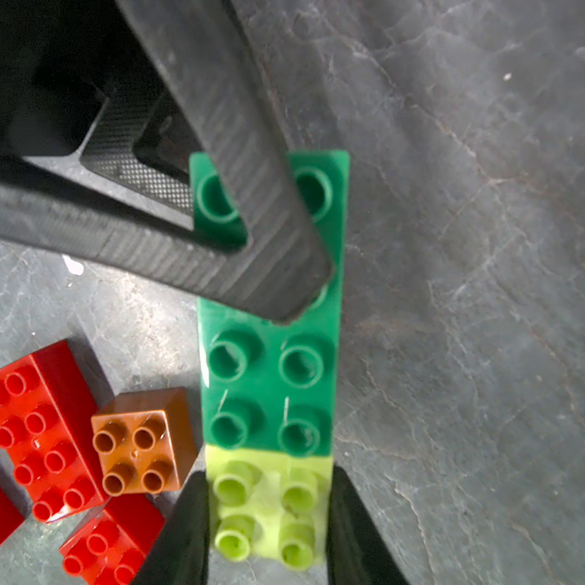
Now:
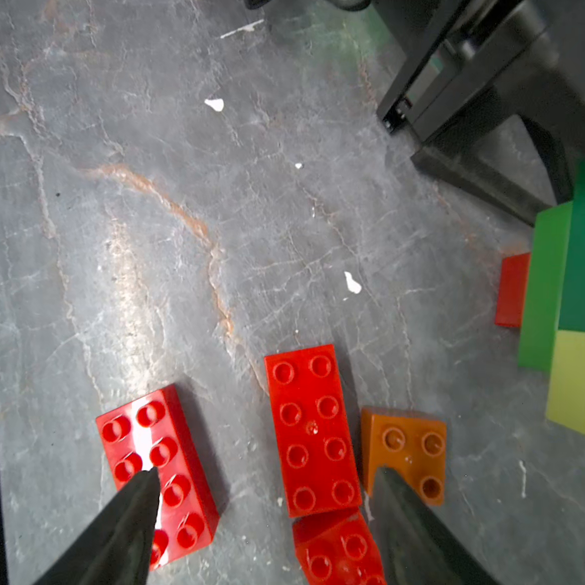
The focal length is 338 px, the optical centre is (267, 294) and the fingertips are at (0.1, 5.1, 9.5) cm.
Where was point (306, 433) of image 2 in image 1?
[31, 449]
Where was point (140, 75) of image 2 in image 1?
out of view
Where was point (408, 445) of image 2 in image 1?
[128, 443]
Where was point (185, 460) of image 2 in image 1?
out of view
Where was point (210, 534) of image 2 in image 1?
out of view
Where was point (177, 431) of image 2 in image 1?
out of view
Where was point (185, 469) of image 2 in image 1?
out of view
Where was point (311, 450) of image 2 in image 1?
[36, 465]
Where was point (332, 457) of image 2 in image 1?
[54, 469]
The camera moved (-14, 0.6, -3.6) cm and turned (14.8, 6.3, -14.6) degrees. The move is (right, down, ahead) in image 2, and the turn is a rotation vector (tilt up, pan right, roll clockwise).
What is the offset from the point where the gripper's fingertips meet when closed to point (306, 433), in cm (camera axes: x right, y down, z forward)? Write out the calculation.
Same point in image 1: (31, 449)
Lens distortion: small
With the camera's turn undone = (31, 449) rotated by (-14.8, -6.3, 14.6) degrees = (-128, 502)
Disparity in x = -128 - 306 = -434 px
Pixels from centre = -128 - 267 = -395 px
Depth = (focal length * move right - pixels from centre * move ahead) / disparity = (338 * (-14) - (-395) * (-3.6)) / (-434) = (-4732 - 1422) / (-434) = -6154 / (-434) = 14.2 cm
Right of the camera: about 1.6 cm
Down from the camera: about 5.4 cm
From the fingertips = (right, down, depth) - fingertips = (1.6, 5.4, 14.2) - (0.1, 5.1, 9.5) = (1.5, 0.3, 4.7) cm
Would closing now pinch that exact spot? no
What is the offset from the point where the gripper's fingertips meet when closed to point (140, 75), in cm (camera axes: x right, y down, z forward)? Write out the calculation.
Same point in image 1: out of view, so can't triangulate
Depth: about 18.7 cm
Right of the camera: about -7.0 cm
Down from the camera: about -11.3 cm
From the fingertips = (right, down, depth) - fingertips = (-7.0, -11.3, 18.7) - (0.1, 5.1, 9.5) = (-7.1, -16.4, 9.2) cm
Would closing now pinch that exact spot? no
